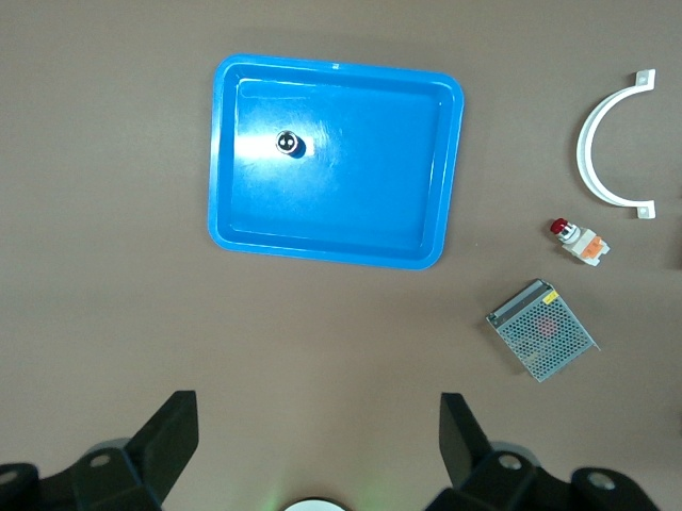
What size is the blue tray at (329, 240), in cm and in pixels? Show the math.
Real size ≈ 33.7 cm
Edges: (210, 150), (454, 174)
Size in pixels = sqrt((454 - 210)^2 + (174 - 150)^2) = 245 px
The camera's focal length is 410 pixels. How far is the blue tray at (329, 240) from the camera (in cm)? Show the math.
Depth = focal length * real size / size in pixels = 410 * 33.7 / 245 = 56.4 cm
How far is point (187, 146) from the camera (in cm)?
59.2
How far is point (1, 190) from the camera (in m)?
0.609
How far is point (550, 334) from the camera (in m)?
0.593
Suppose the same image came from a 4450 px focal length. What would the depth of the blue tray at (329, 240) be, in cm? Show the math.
Depth = focal length * real size / size in pixels = 4450 * 33.7 / 245 = 612.1 cm
